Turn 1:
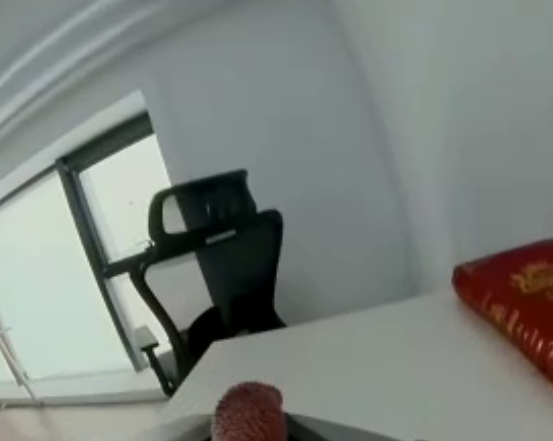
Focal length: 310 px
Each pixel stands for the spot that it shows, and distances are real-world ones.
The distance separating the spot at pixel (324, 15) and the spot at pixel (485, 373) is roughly 1.64 metres.
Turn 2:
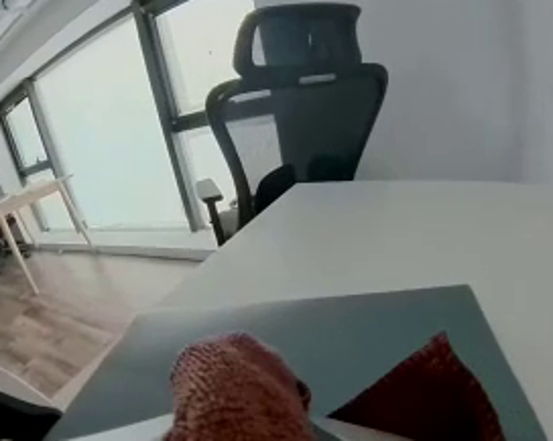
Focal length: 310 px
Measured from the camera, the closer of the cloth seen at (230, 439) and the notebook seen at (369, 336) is the cloth.
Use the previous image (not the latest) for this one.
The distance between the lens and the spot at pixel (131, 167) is 2.01 metres.
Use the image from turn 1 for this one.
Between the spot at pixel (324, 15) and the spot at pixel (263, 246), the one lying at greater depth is the spot at pixel (324, 15).
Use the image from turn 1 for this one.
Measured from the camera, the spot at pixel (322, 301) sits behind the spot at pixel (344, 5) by 0.33 metres.
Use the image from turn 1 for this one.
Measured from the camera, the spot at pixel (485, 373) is 0.25 metres away.
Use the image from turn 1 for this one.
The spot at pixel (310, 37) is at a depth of 1.43 metres.
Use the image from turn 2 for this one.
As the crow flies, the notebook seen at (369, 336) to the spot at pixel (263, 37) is 0.74 metres.
